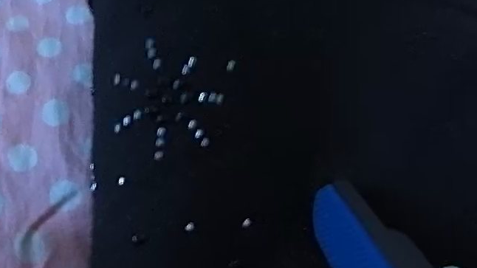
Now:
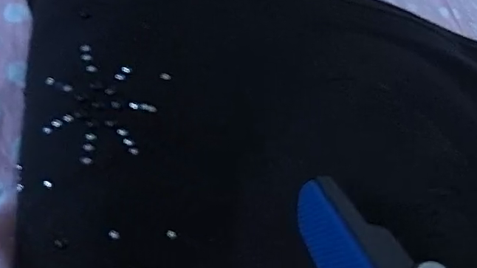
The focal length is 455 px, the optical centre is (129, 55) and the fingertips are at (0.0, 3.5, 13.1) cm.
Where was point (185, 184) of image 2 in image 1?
[262, 172]
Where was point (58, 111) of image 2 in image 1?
[127, 108]
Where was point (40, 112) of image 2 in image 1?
[110, 111]
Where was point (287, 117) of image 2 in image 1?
[360, 96]
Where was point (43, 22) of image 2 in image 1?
[105, 21]
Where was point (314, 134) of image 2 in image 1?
[389, 112]
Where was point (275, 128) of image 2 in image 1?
[349, 109]
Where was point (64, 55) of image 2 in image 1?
[129, 52]
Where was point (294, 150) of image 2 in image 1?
[370, 131]
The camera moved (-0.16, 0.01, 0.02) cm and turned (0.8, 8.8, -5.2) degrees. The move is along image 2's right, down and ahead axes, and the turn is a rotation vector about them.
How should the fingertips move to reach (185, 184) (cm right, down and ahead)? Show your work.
Match in image 1: (262, 172)
Lens distortion: too large to triangulate
Depth ~ 13.2 cm
Right of the camera ~ 1.7 cm
Down from the camera ~ 3.9 cm
From the fingertips = (right, down, depth) - fingertips = (1.7, 3.9, 13.2) - (0.0, 3.5, 13.1) = (1.7, 0.4, 0.1) cm
Between the fingers? yes
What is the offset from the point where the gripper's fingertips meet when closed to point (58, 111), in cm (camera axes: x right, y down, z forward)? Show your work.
Match in image 1: (127, 108)
Lens distortion: small
With the camera's turn undone = (127, 108) rotated by (-0.8, -8.8, 5.2) degrees = (51, 112)
Parallax in x = 51 - 58 = -7 px, too small to triangulate
Depth ~ 13.8 cm
Right of the camera = (x - centre x) * depth / focal length = (58 - 129) * 13.8 / 455 = -2.2 cm
Down from the camera = (y - centre y) * depth / focal length = (111 - 55) * 13.8 / 455 = 1.7 cm
From the fingertips = (right, down, depth) - fingertips = (-2.2, 1.7, 13.8) - (0.0, 3.5, 13.1) = (-2.2, -1.8, 0.7) cm
Between the fingers? maybe
